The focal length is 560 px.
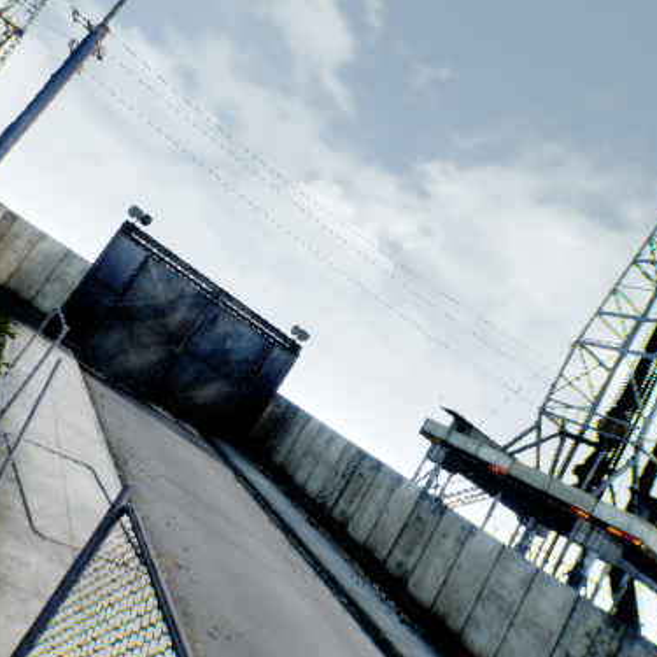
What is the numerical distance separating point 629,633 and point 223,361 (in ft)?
62.4

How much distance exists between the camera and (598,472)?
113 ft

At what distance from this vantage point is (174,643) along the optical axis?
112 inches

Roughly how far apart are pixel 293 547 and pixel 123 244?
14738 millimetres

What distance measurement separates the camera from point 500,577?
55.5ft

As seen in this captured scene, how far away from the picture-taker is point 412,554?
1940 cm

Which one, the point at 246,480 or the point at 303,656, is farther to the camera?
the point at 246,480

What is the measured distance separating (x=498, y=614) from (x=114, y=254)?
1955cm

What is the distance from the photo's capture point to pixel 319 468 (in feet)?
82.6

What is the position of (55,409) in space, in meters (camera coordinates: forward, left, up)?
(14.13, 7.00, -2.00)

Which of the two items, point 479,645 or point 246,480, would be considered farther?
point 246,480

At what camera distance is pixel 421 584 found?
18.6 m

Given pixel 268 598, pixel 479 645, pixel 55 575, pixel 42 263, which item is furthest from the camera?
pixel 42 263

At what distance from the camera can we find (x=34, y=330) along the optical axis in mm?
22965

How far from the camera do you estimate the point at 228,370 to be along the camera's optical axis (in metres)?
28.1

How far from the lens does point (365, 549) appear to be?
825 inches

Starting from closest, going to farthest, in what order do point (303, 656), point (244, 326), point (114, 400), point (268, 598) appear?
point (303, 656) < point (268, 598) < point (114, 400) < point (244, 326)

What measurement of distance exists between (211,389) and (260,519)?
33.7 ft

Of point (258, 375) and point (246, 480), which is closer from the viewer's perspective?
point (246, 480)

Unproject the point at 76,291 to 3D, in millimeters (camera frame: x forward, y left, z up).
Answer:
(23884, 11150, 1672)

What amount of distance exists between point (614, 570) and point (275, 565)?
89.5 feet

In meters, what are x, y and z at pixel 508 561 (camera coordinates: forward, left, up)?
(16.96, -4.95, -6.39)

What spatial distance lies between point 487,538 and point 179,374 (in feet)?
50.8
